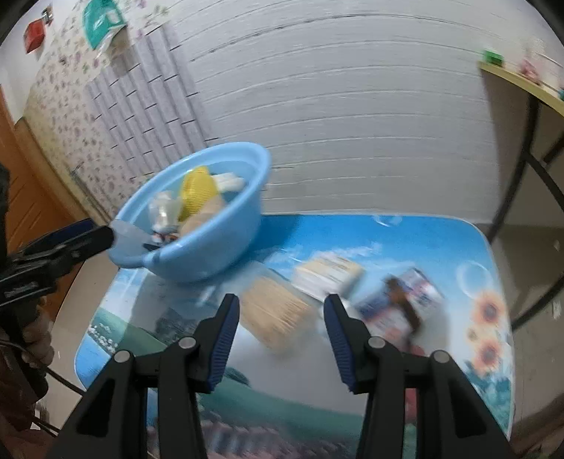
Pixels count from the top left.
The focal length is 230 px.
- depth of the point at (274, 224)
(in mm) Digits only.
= 318
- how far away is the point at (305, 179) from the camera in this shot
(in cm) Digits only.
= 80.1
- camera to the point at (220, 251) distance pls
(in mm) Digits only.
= 241
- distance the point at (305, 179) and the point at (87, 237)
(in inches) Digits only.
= 29.3
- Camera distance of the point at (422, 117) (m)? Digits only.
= 0.515
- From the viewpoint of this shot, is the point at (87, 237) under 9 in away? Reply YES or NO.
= YES
